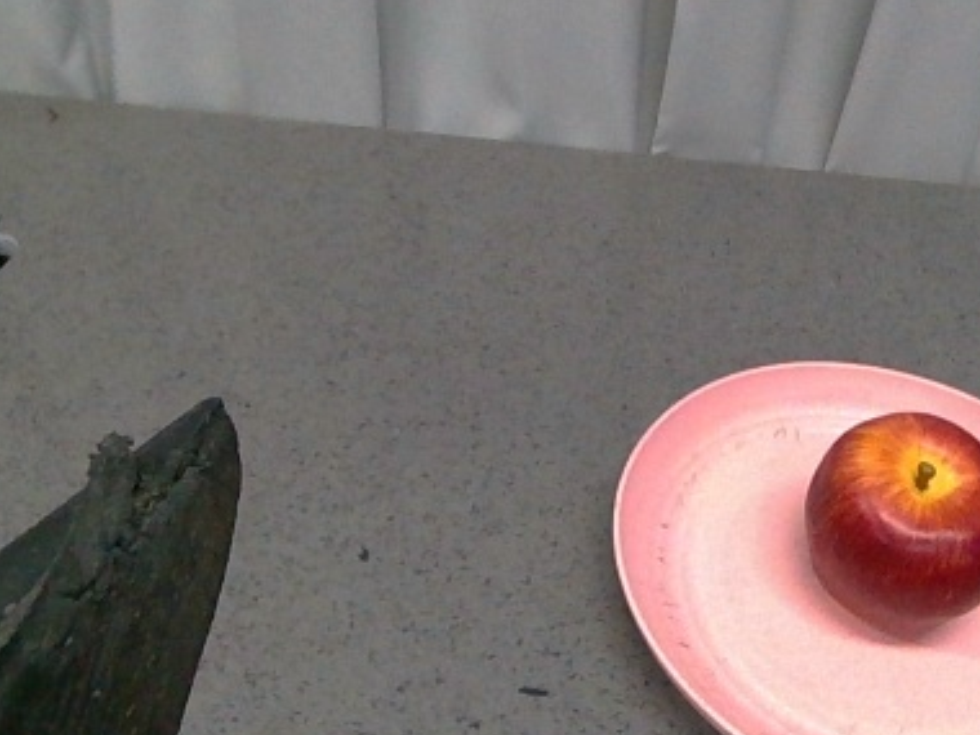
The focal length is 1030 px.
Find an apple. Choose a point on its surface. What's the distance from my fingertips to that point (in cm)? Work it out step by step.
Where the fingertips would meet: at (668, 437), depth ≈ 10.2 cm
Apple: at (911, 504), depth ≈ 38.4 cm
Ahead = object depth − fingertip depth = 38.4 − 10.2 = 28.2 cm
Right of the fingertips ≈ 12.0 cm
Down from the fingertips ≈ 7.6 cm
Distance = √(ahead² + right² + down²) = √(28.2² + 12.0² + 7.6²) = 31.6 cm
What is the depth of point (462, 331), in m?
0.571
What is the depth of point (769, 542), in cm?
44.7
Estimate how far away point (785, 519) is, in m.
0.460
